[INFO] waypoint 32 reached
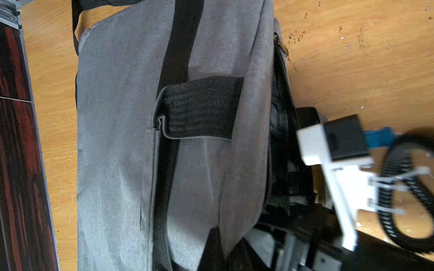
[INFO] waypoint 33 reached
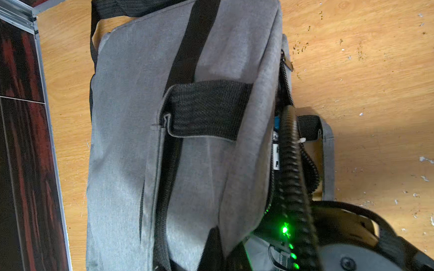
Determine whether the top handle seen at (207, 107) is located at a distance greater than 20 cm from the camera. no
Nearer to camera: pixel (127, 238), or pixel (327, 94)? pixel (127, 238)
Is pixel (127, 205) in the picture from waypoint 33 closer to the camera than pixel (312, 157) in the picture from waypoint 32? no
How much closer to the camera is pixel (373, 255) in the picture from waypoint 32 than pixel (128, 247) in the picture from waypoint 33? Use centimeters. 3.5 cm
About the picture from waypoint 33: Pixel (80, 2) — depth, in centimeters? around 35.5 cm
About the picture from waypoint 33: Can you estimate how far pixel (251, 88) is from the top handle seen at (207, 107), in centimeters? around 3.0 cm
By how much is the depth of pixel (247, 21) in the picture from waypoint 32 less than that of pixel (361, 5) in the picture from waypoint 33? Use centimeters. 11.7 cm
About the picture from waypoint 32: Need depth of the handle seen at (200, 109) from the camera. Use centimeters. around 11.0 cm
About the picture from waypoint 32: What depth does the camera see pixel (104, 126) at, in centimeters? around 20.4 cm
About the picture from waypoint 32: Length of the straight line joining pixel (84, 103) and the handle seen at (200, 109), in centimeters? around 25.8 cm
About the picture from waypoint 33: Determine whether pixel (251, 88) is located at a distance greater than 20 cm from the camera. no
